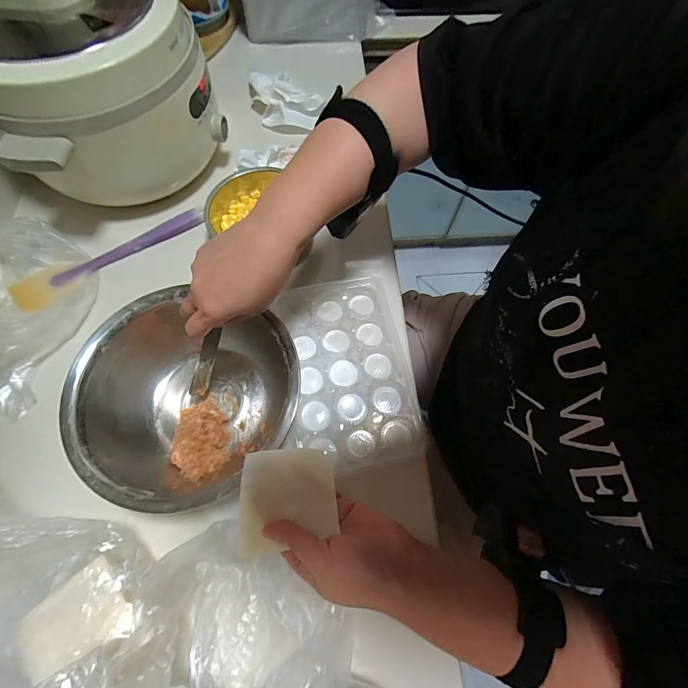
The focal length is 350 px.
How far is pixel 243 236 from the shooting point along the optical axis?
271mm

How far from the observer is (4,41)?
1.264ft

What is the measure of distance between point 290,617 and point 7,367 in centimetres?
40.3

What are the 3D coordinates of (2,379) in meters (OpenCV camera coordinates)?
(-0.383, 0.040, 0.394)

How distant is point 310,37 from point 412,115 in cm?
55.1

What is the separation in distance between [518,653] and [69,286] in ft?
1.947

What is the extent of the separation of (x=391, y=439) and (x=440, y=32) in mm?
386

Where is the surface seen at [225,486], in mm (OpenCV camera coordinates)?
(-101, 122, 300)

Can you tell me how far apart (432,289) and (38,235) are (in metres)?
1.176

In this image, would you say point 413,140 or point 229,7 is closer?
point 413,140

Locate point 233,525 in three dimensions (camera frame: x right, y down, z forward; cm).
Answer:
(-11.3, 18.4, 35.8)

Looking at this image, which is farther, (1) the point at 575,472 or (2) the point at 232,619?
(2) the point at 232,619

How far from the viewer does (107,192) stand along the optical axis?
457 mm

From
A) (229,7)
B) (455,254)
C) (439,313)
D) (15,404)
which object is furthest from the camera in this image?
(455,254)

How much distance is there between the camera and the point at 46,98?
1.119 feet

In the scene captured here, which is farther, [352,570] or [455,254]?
[455,254]

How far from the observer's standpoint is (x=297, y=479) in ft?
0.977

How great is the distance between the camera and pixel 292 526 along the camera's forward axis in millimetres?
271

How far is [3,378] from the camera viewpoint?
39.4 cm

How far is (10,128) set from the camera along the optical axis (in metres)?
0.365

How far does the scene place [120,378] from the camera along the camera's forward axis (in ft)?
1.233

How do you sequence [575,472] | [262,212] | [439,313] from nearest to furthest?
[575,472] → [262,212] → [439,313]

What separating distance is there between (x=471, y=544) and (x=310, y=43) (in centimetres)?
87.4
